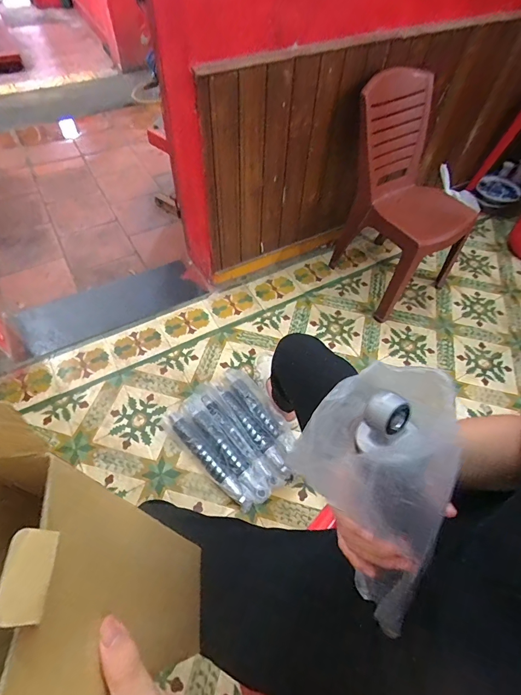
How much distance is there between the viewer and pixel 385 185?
1342 millimetres

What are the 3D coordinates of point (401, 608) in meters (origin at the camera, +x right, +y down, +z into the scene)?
(0.157, 0.289, 0.405)

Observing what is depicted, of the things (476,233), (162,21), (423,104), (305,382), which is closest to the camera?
(305,382)

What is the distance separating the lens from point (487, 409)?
1.231 meters

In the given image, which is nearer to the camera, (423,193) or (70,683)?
(70,683)

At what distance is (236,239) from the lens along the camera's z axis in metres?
1.419

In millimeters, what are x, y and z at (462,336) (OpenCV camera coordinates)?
(772, -41, 1397)

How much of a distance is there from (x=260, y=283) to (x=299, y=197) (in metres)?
0.358

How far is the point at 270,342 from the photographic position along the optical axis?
1.370 m

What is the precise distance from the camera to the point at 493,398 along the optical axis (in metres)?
1.259

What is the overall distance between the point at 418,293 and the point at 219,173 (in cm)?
92.1

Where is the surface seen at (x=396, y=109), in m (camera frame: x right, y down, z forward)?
(0.444, -0.779, 1.195)

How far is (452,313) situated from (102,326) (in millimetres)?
1397

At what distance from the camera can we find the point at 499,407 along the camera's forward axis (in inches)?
48.50

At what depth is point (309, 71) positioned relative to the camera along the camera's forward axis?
984 mm

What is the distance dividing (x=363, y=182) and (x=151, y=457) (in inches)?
46.55

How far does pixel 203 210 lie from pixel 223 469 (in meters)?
0.872

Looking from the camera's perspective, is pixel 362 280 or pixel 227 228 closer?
pixel 227 228

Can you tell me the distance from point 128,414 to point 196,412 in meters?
0.232

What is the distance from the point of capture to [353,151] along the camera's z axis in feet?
3.778

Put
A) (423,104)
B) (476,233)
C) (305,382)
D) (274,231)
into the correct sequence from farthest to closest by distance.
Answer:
(476,233), (274,231), (423,104), (305,382)

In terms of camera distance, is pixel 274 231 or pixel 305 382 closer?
pixel 305 382

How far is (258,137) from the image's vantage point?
114.8 cm
